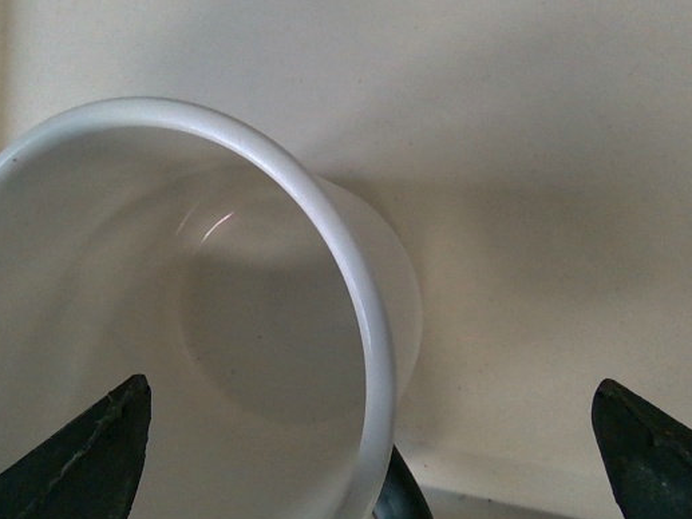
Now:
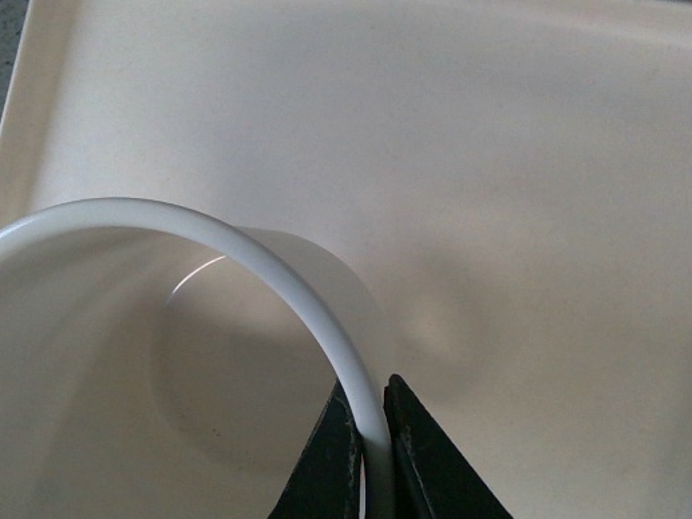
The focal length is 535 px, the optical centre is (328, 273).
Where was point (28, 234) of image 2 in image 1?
moved
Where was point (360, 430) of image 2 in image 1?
on the gripper
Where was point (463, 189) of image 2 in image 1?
[501, 52]
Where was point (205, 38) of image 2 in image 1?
out of view
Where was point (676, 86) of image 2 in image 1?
out of view
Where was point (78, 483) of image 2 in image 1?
hidden
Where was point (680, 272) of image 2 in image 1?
out of view
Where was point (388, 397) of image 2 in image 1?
on the gripper
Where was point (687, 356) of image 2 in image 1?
out of view
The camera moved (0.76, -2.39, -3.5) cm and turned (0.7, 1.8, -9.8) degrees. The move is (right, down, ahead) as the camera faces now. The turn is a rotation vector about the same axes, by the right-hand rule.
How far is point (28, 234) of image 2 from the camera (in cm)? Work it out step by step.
Match in image 1: it moved, so can't triangulate
Depth ≈ 8.7 cm
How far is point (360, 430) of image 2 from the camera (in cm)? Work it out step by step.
Match in image 1: it moves with the camera, so can't triangulate
Depth ≈ 8.2 cm
